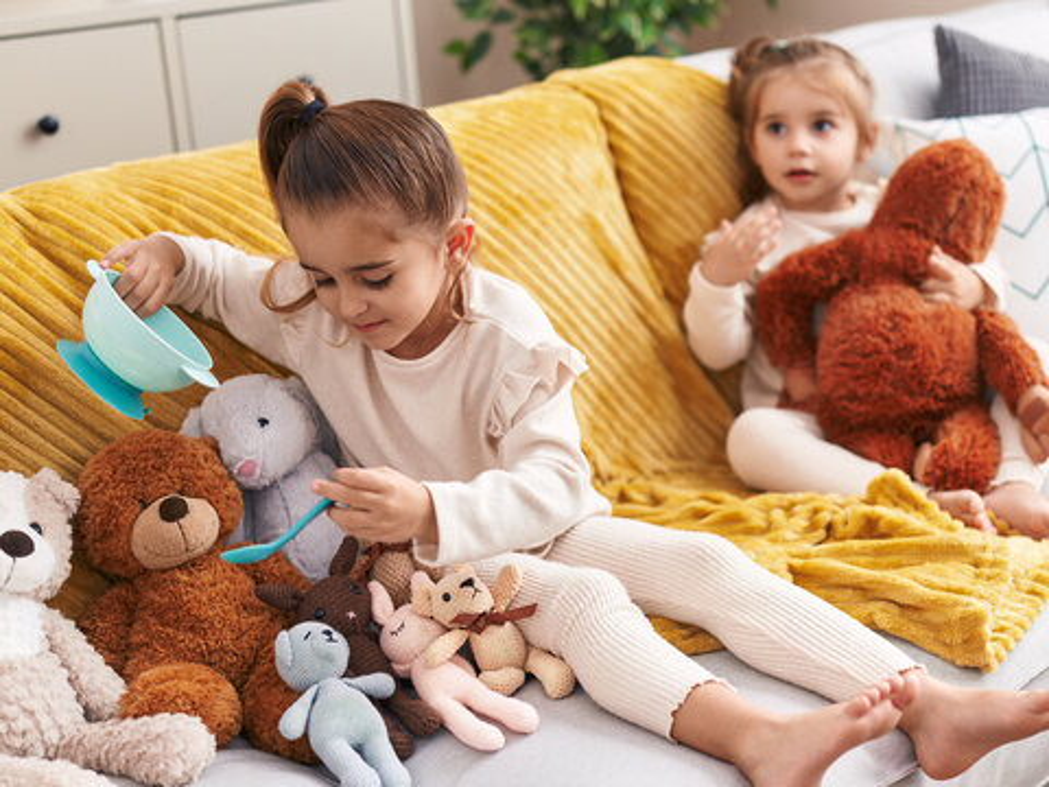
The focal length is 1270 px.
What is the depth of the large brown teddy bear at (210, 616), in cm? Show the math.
Edge pixels: (216, 450), (218, 745)
True size ≈ 26.5 cm
Apparent size = sqrt((218 - 216)^2 + (745 - 450)^2) = 295 px
Distance from the camera = focal length * true size / apparent size = 1270 * 26.5 / 295 = 114.1 cm
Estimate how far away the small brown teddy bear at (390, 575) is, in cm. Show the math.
Edge pixels: (349, 572), (441, 574)
True size ≈ 8.7 cm
Apparent size = sqrt((441 - 349)^2 + (574 - 572)^2) = 92 px
Distance from the camera = focal length * true size / apparent size = 1270 * 8.7 / 92 = 120.1 cm
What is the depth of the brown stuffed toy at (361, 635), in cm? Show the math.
Edge pixels: (259, 585), (409, 756)
True size ≈ 20.3 cm
Apparent size = sqrt((409 - 259)^2 + (756 - 585)^2) = 227 px
Distance from the camera = focal length * true size / apparent size = 1270 * 20.3 / 227 = 113.6 cm
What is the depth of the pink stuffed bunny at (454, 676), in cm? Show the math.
Edge pixels: (368, 586), (532, 733)
True size ≈ 18.9 cm
Apparent size = sqrt((532 - 368)^2 + (733 - 586)^2) = 220 px
Distance from the camera = focal length * true size / apparent size = 1270 * 18.9 / 220 = 109.1 cm
